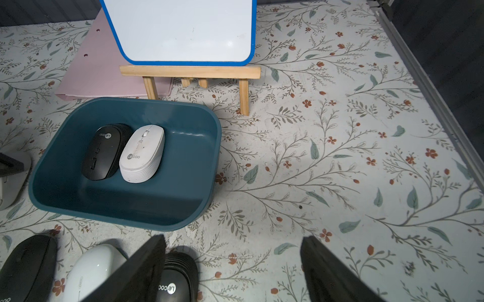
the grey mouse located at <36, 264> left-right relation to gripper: left
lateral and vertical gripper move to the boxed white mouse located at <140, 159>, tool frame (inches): left: 5.7; down: 1.7
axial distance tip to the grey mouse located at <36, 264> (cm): 6.8
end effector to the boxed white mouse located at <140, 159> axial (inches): 6.3
